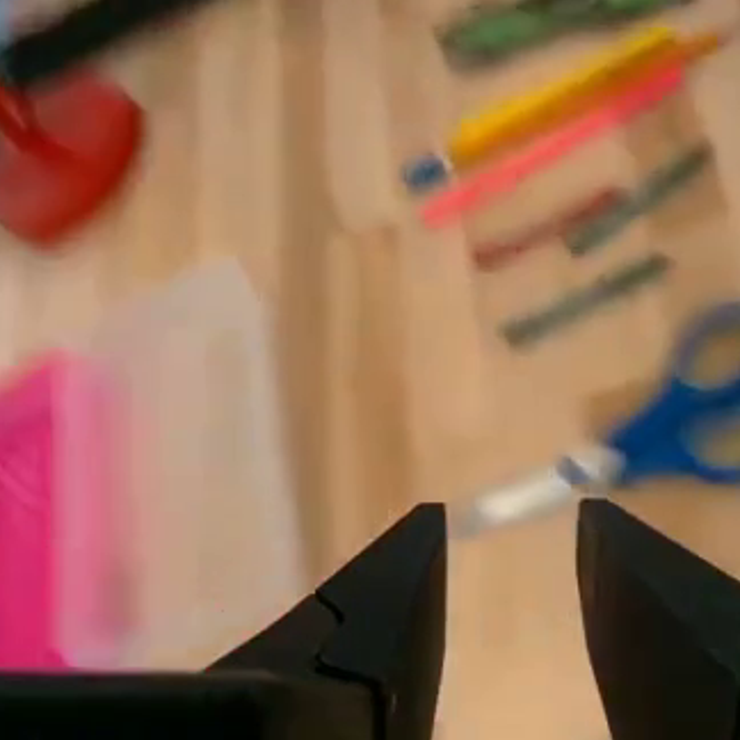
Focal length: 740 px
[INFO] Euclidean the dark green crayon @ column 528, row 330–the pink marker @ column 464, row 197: 9.9 cm
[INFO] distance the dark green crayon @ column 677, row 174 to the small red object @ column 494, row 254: 10.1 cm
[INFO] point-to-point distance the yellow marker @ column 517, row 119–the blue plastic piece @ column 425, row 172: 6.2 cm
